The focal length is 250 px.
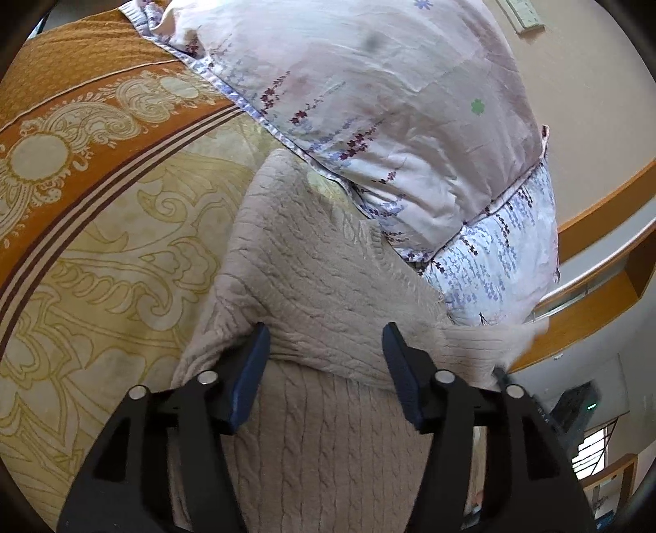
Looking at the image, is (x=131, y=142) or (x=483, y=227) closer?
(x=131, y=142)

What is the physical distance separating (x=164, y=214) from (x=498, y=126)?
368 mm

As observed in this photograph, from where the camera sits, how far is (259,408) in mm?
101

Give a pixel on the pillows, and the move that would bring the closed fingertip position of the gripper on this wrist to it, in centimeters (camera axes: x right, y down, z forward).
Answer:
(390, 123), offset (6.6, -18.5, 9.6)

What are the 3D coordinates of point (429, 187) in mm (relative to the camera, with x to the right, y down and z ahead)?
(128, -100, 286)

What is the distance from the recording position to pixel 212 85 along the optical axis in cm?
19.5

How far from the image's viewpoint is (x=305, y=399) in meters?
0.124

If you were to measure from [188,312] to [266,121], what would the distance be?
0.220 meters

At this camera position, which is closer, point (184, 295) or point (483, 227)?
point (184, 295)

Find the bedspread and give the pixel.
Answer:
[103, 230]

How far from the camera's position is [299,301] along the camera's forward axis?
0.142 meters

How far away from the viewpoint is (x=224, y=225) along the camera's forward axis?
0.467ft

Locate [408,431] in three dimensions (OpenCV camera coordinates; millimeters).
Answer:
(74, 148, 185)

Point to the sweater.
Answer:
(328, 295)

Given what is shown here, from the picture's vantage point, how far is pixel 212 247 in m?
0.130

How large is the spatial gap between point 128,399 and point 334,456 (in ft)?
0.374

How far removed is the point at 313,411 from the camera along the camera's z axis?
124mm

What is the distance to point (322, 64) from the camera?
0.172m

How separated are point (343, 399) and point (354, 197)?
0.238 meters

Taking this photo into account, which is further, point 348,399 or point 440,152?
point 440,152
